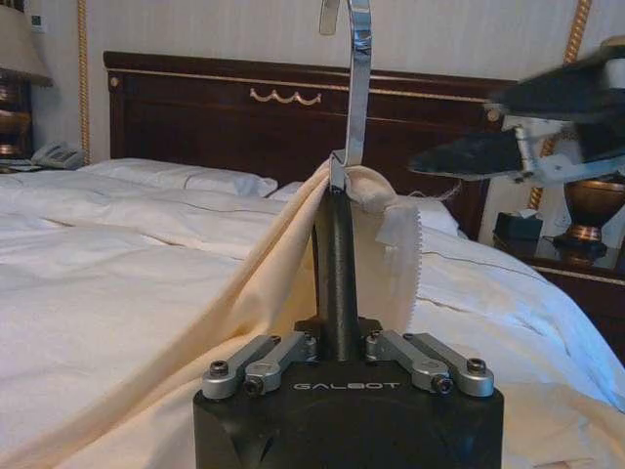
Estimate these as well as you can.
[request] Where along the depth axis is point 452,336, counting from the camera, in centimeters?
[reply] 60.2 cm.
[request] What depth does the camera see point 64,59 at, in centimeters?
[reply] 207.7 cm.
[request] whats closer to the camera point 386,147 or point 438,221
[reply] Point 438,221.
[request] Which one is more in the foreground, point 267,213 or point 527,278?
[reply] Point 527,278.
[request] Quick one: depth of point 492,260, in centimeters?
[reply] 87.3 cm.
